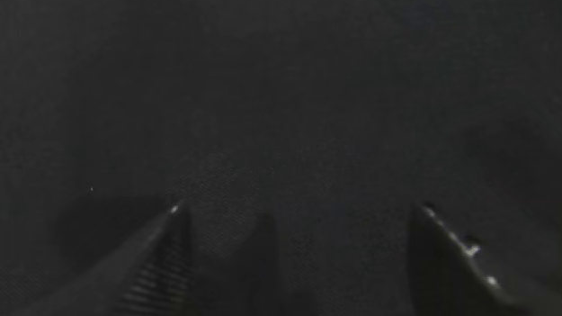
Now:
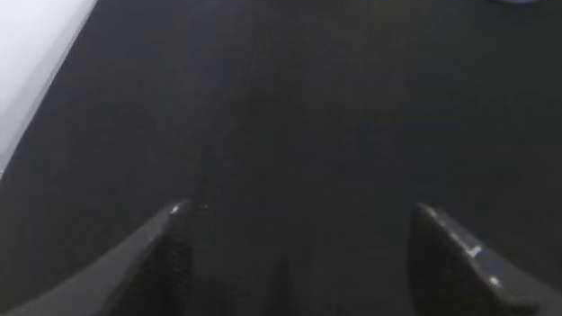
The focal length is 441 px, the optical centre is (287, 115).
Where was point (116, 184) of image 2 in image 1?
out of view
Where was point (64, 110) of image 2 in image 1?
out of view
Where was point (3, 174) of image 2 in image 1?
out of view
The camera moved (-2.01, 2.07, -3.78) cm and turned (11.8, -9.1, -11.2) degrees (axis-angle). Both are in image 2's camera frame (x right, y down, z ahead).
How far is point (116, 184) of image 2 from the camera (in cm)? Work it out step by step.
Same point in image 1: out of view, so can't triangulate
Estimated depth ≈ 32.9 cm
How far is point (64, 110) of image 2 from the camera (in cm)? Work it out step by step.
Same point in image 1: out of view, so can't triangulate
Estimated depth ≈ 38.4 cm
